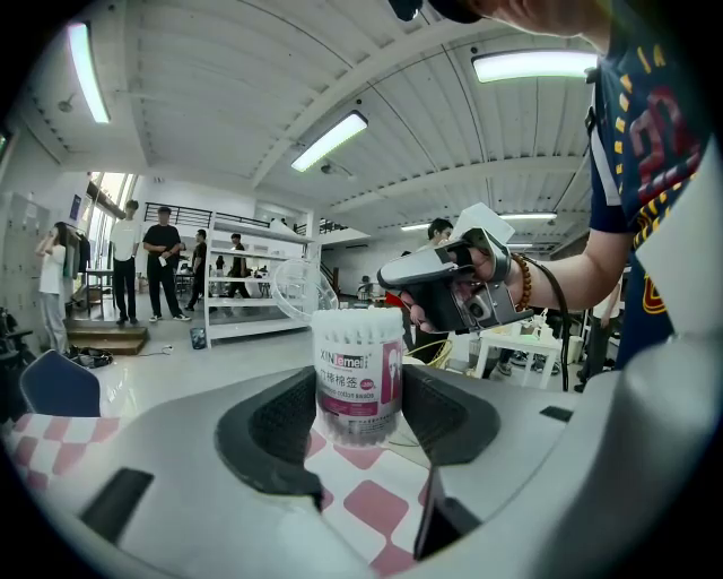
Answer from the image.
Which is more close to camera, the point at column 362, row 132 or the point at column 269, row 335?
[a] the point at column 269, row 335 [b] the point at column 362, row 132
b
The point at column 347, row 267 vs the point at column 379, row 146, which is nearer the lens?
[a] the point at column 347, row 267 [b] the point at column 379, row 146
b
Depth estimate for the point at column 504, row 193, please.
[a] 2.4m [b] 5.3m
a
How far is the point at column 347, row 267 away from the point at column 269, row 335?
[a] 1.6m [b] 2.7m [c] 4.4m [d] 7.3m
c
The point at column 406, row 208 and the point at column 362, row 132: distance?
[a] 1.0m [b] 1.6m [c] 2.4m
c
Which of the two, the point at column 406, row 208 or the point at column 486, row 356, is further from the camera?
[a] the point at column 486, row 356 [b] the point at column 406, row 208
b
